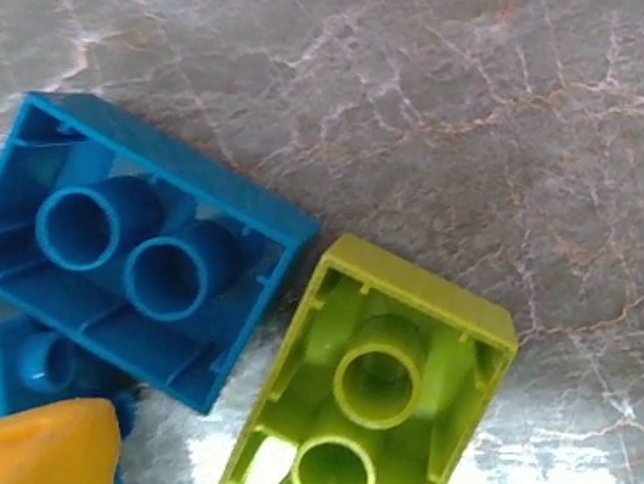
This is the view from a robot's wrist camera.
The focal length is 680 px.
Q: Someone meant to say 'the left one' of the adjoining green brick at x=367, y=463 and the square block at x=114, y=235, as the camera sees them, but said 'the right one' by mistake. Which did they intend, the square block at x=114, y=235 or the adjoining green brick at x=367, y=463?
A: the square block
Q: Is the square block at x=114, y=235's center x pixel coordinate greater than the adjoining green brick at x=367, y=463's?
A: no
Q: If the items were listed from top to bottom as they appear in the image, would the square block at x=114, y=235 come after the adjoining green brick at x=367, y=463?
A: no
